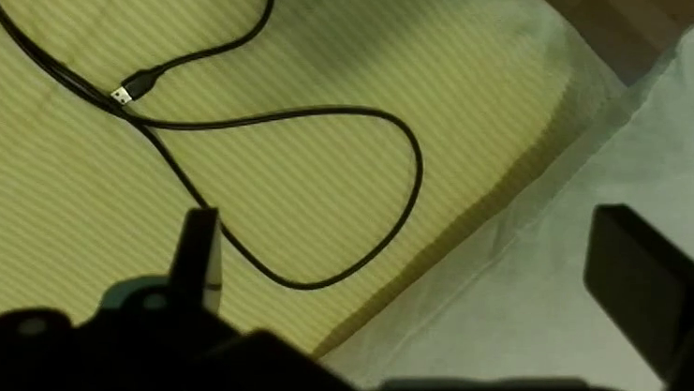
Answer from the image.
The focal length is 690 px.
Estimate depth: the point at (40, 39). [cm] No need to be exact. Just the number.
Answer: 44
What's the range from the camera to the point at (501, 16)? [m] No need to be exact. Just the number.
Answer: 0.52
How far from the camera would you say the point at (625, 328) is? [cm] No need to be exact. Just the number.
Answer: 15
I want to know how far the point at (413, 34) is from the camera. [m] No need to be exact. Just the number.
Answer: 0.50
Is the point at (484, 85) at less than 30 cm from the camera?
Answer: No.
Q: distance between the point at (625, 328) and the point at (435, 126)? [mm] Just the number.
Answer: 387
